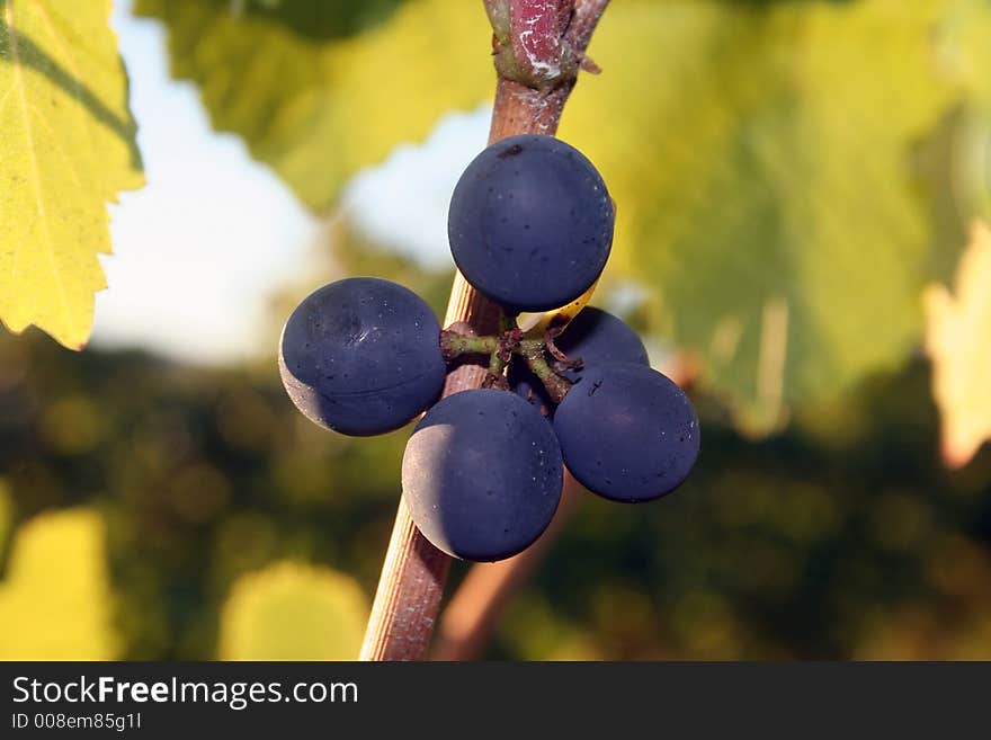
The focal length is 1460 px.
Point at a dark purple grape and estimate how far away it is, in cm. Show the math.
Location: (530, 222)
Endpoints: (526, 134), (535, 310)
Size in pixels = √((535 - 526)² + (310 - 134)²) = 176 px
Physical size ≈ 1.5 cm
Distance = focal length × physical size / size in pixels = 1460 × 1.5 / 176 = 12.4 cm
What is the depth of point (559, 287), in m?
0.122
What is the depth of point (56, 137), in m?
0.141
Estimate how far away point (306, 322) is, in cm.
12.8
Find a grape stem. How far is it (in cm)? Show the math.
Location: (506, 354)
Endpoints: (440, 338), (579, 364)
Size in pixels = √((579 - 440)² + (364 - 338)²) = 141 px
Physical size ≈ 1.2 cm
Distance = focal length × physical size / size in pixels = 1460 × 1.2 / 141 = 12.4 cm
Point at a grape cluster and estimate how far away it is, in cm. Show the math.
Location: (529, 372)
Endpoints: (475, 159), (523, 547)
Size in pixels = √((523 - 475)² + (547 - 159)²) = 391 px
Physical size ≈ 3.4 cm
Distance = focal length × physical size / size in pixels = 1460 × 3.4 / 391 = 12.7 cm
